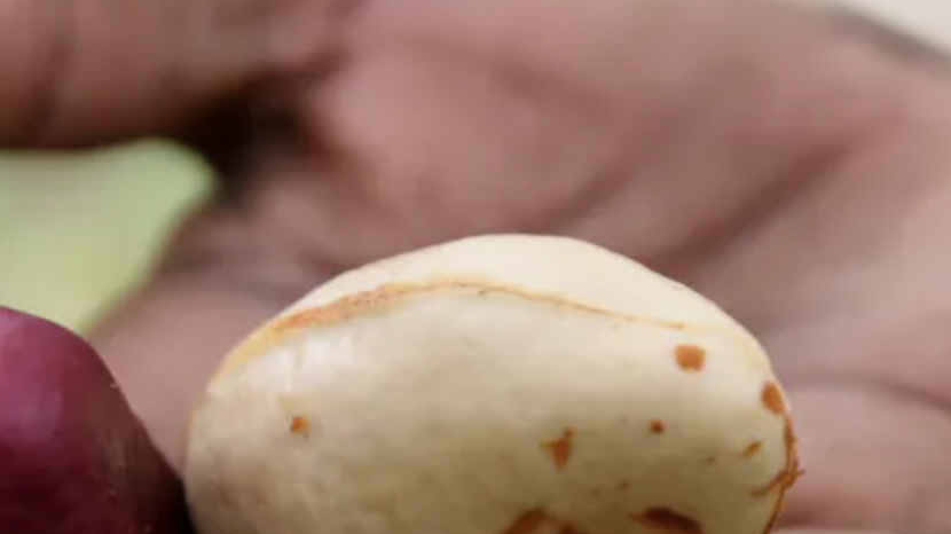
Which is nearer to us in this shot, the cream colored kola nut located at (481, 469) or pixel (390, 197)?
(1) the cream colored kola nut located at (481, 469)
(2) pixel (390, 197)
1
Give me the range from the camera to pixel (573, 275).
(1) 45 centimetres
(2) 97 centimetres
(3) 10 centimetres
(4) 21 centimetres
4
Is pixel (351, 358) at less than 50 centimetres from the camera?
(1) No
(2) Yes
2
What depth would a depth sensor at the camera report for pixel (384, 350)?
(1) 13 centimetres
(2) 8 centimetres
(3) 21 centimetres
(4) 34 centimetres
3
The cream colored kola nut located at (481, 469) and pixel (390, 197): distance?
(1) 7 centimetres
(2) 5 centimetres
1
